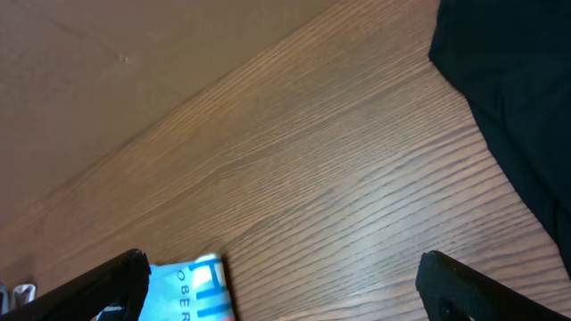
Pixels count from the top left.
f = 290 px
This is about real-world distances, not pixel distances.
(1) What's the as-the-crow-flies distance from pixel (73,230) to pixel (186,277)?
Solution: They're about 0.331 metres apart.
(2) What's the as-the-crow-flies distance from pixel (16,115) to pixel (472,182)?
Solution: They're about 0.603 metres apart.
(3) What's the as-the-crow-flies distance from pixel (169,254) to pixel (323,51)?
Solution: They're about 0.385 metres apart.
